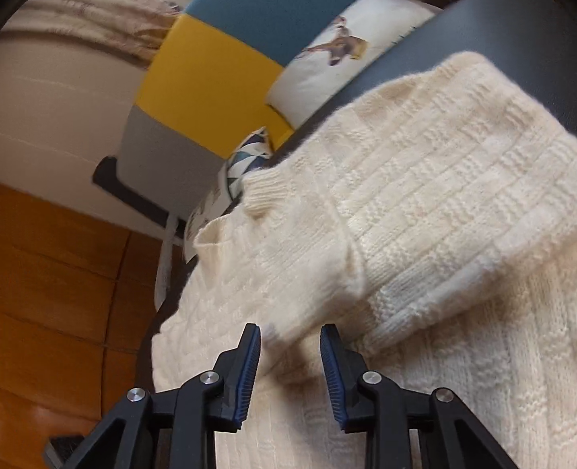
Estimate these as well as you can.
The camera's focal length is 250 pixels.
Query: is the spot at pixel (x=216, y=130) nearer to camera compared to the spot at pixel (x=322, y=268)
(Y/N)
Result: N
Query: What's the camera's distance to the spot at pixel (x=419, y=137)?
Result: 4.7 in
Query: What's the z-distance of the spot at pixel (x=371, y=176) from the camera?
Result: 5.5 in
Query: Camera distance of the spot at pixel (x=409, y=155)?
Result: 4.8 in
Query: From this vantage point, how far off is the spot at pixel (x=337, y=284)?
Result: 4.8 in
